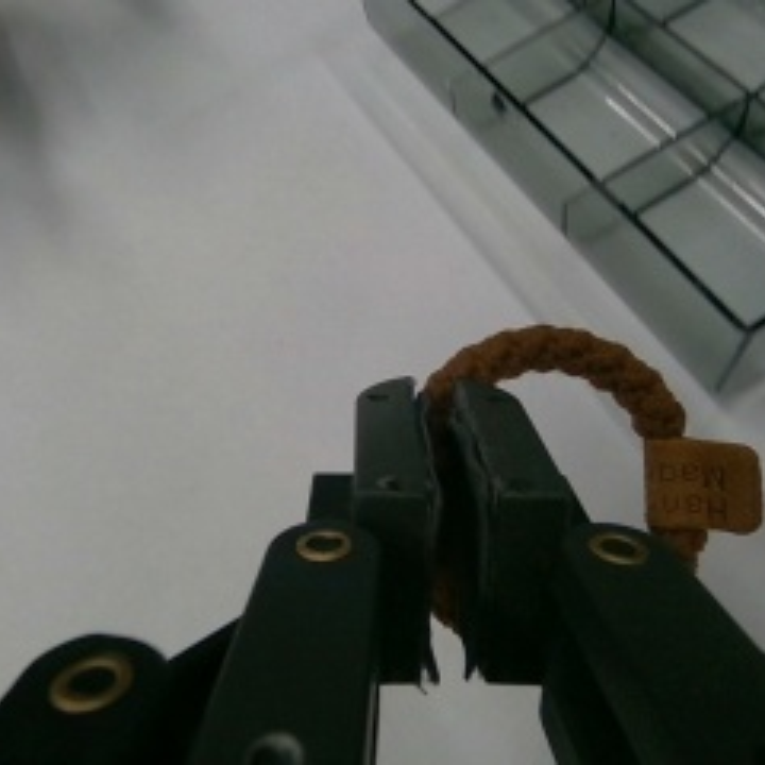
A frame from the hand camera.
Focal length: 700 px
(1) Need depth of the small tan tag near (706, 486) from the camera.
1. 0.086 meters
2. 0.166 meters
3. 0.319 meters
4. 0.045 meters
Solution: 1.
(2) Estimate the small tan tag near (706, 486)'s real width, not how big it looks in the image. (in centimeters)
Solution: 1.3 centimeters
